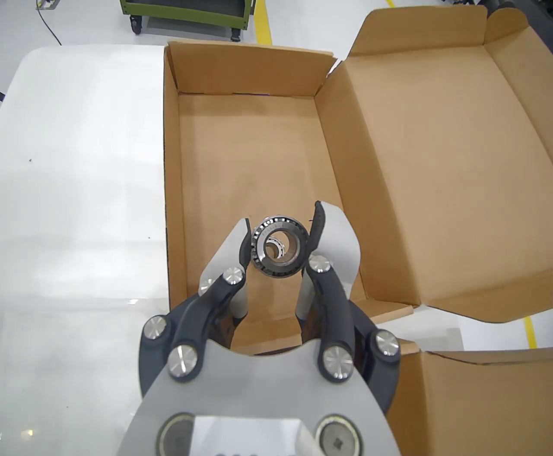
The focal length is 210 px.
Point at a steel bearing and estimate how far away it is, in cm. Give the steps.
Location: (287, 265)
Edges: (277, 277), (281, 215)
Span in the image = sqrt((281 - 277)^2 + (277 - 215)^2) = 62 px
Real span ≈ 3.7 cm
Distance = focal length * real span / span in the image = 210 * 3.7 / 62 = 12.5 cm
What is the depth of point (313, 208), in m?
0.26
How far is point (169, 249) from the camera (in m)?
0.16
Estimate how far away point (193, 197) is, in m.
0.23
